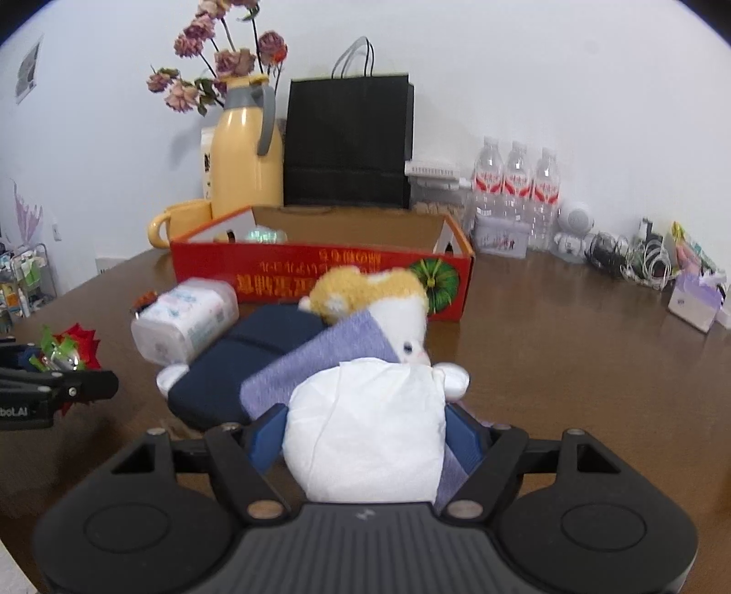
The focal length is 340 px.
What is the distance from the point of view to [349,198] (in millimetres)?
641

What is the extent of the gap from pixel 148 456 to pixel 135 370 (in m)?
0.221

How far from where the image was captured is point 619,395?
24.1 cm

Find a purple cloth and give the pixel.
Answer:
(315, 361)

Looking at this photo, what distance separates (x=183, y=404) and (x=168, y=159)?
0.961 metres

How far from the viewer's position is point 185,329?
23.7cm

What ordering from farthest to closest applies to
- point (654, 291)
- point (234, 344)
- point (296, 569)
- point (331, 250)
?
point (654, 291) → point (331, 250) → point (234, 344) → point (296, 569)

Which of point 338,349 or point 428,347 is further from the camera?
point 428,347

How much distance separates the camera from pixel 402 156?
0.572m

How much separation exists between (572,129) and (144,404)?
858 mm

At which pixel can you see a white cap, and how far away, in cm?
(457,379), 24.1 cm

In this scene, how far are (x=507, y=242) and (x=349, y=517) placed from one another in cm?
62.3

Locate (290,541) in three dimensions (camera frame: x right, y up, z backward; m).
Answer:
(-0.013, -0.035, -0.047)

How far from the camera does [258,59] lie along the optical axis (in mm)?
478

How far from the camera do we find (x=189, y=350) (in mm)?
243

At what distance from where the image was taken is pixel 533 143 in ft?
1.934

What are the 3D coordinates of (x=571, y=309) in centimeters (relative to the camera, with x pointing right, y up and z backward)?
(27.4, 2.7, -39.6)

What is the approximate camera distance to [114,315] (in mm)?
328

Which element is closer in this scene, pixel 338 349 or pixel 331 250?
pixel 338 349
